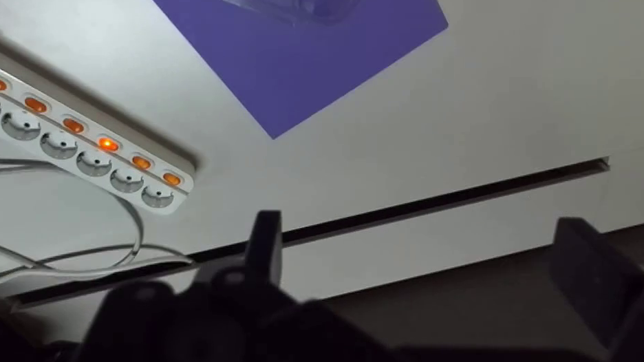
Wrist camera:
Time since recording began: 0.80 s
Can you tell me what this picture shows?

A dark gripper is seen over a pale tabletop with a long dark slot, a white power strip with orange switches, some cables and a purple sheet.

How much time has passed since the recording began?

0.80 s have passed since the recording began.

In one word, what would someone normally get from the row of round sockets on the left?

Electricity

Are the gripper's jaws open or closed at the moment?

They are open.

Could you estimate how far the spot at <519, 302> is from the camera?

roughly 82.2 cm

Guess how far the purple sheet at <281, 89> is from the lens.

roughly 61.5 cm

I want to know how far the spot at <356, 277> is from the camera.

roughly 84.5 cm

